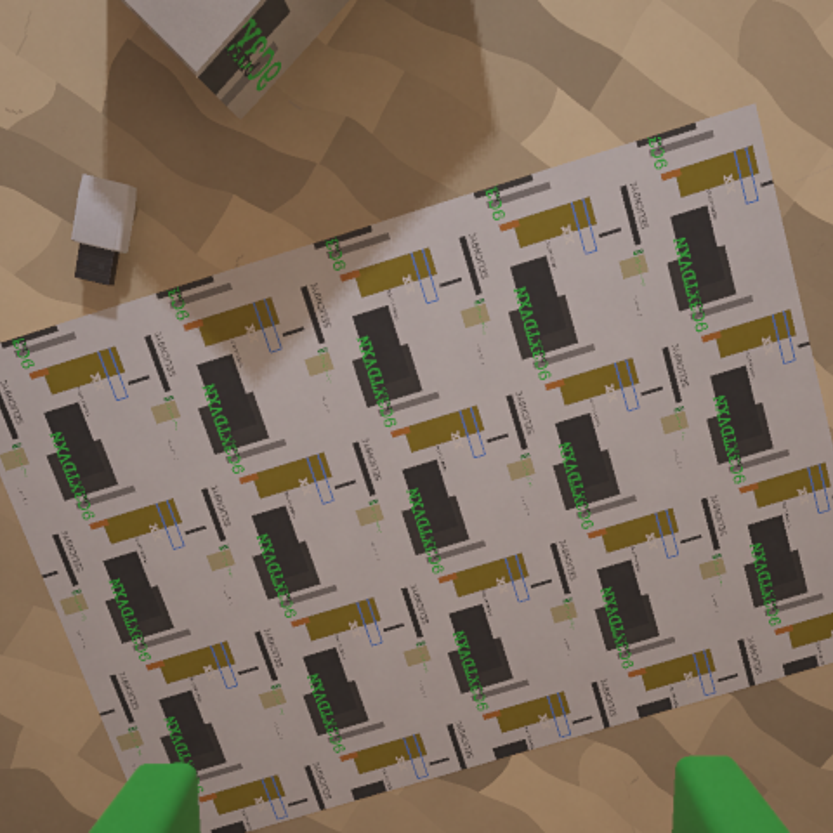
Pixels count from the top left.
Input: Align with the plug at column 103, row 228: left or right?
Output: My answer: left.
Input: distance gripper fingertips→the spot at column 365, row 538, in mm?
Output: I'd put it at 163 mm.
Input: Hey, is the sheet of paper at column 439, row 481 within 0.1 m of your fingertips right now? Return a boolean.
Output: false
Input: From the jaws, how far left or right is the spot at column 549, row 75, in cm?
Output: Best guess: 3.9 cm right.
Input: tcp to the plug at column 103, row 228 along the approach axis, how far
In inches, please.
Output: That'd be 6.0 in.
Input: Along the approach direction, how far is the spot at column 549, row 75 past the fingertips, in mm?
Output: 162 mm forward.
